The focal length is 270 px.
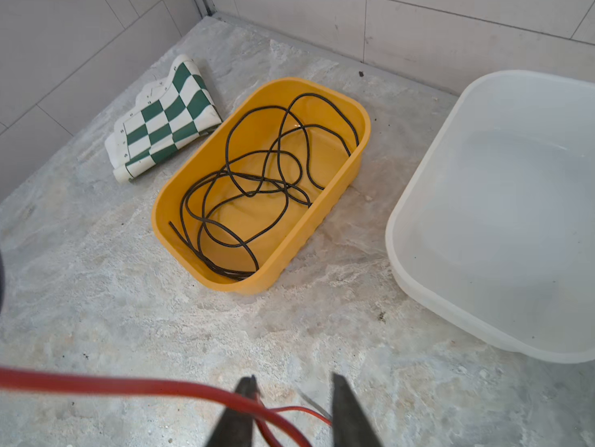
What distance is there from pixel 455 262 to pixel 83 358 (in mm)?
427

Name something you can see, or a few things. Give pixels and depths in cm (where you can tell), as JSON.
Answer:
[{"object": "loose black cable", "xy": [254, 177]}, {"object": "yellow tub", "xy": [365, 122], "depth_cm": 29.4}, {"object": "red cable", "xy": [86, 386]}, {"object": "white tub", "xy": [392, 228], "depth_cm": 23.6}]

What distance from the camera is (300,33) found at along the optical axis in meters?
0.51

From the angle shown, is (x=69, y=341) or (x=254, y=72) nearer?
(x=69, y=341)

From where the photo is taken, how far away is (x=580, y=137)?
0.933 feet

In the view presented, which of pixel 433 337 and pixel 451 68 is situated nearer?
pixel 433 337

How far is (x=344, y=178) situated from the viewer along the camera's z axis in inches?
11.48

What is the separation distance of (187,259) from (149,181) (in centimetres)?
20.8

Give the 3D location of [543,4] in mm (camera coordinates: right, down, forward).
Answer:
(238, -198, 282)

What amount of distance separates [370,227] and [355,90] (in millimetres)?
210

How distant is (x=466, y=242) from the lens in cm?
28.2

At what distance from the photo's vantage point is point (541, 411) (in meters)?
0.22

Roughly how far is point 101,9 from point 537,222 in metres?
0.73

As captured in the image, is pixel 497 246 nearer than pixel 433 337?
No

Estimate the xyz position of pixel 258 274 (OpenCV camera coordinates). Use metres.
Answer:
(-0.036, 0.043, 0.242)

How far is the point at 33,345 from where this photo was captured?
1.081 ft

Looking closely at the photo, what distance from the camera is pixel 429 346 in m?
0.25

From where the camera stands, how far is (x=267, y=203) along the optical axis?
347 mm
